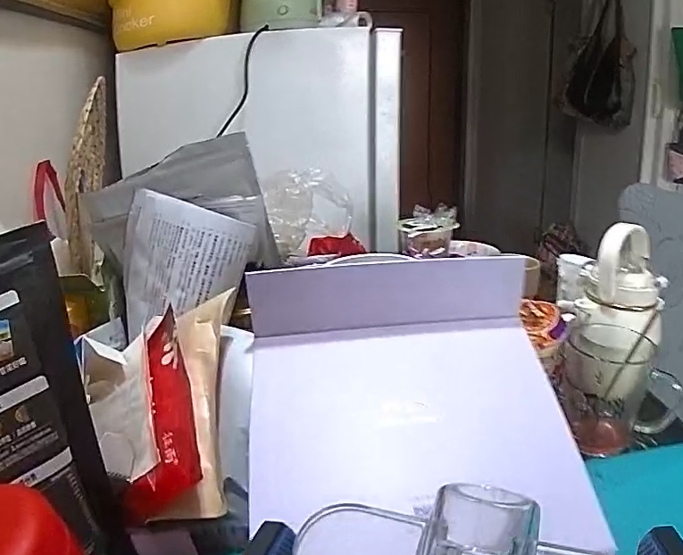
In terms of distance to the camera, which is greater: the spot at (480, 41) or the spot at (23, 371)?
The spot at (480, 41)
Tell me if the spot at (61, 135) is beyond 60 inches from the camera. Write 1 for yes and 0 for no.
0
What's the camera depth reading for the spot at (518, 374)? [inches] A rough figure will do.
Around 15 inches
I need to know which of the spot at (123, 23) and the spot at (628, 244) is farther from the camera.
The spot at (123, 23)
